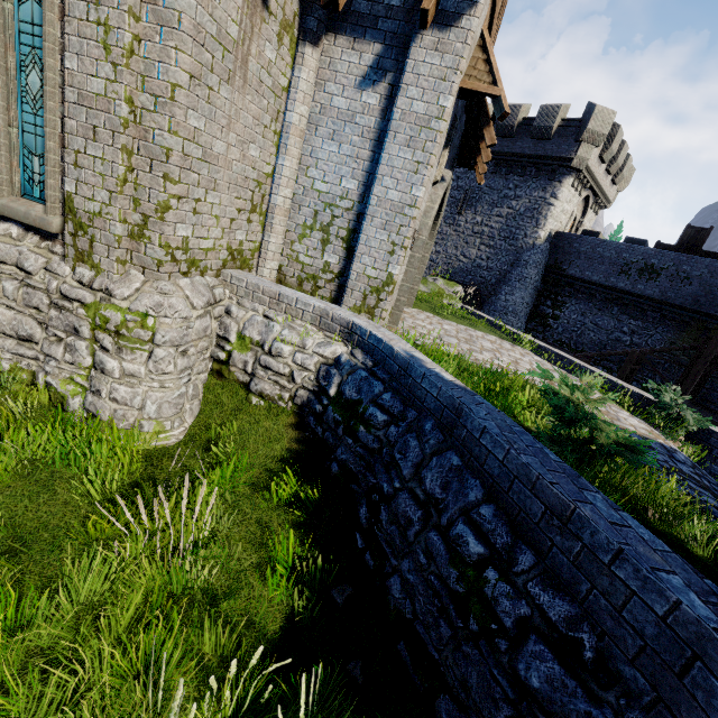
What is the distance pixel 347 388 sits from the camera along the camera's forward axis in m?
5.24

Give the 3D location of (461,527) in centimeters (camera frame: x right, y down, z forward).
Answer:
(91, 150, 319)

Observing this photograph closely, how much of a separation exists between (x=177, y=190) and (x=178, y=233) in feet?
2.01

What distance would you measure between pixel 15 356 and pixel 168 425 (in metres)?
2.89

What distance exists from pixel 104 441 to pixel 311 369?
9.99 feet

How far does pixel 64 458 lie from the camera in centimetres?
501

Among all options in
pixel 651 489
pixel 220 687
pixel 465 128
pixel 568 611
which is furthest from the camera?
pixel 465 128

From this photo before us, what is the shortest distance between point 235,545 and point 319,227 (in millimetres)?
6050

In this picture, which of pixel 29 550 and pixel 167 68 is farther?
pixel 167 68

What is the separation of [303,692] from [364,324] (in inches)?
175

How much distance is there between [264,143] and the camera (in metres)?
6.65

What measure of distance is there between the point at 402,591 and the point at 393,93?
7.82m

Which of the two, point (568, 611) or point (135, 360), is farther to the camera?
point (135, 360)

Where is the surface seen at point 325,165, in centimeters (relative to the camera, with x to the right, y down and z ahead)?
(-67, -390, 723)

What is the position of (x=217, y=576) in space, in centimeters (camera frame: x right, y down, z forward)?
(-162, 247, 409)

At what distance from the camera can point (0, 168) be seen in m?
5.48

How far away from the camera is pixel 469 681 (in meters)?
2.81

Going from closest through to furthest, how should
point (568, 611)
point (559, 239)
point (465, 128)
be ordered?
1. point (568, 611)
2. point (465, 128)
3. point (559, 239)

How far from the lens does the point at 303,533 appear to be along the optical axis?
4688 mm

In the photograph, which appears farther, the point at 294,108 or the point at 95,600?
the point at 294,108

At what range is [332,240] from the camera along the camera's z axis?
7.60m

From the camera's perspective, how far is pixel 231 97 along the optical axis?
18.0ft

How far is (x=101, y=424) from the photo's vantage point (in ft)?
18.0
